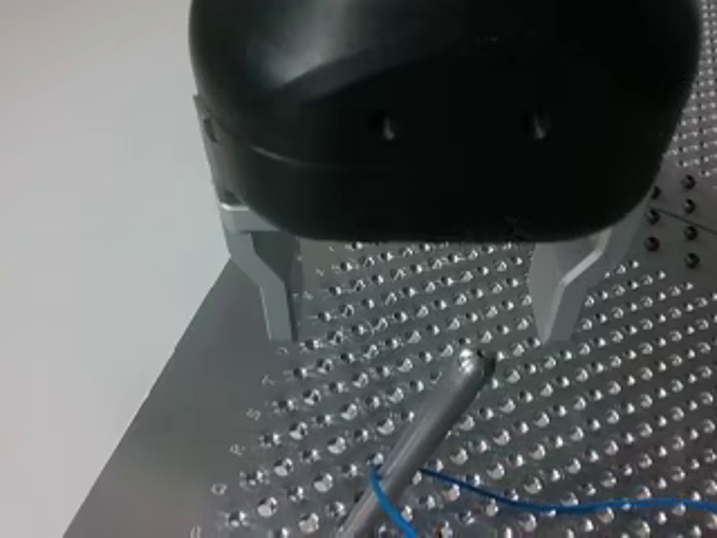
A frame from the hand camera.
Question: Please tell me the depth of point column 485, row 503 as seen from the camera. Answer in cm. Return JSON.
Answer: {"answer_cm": 33.0}

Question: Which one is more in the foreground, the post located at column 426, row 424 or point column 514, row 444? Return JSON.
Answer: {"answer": "post located at column 426, row 424"}

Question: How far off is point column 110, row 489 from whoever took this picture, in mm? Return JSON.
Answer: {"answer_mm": 291}

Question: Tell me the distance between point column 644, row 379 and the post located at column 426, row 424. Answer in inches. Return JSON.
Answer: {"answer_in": 9.6}

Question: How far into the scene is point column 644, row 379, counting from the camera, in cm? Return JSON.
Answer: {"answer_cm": 40.3}

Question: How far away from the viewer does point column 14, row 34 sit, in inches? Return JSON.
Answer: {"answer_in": 18.0}

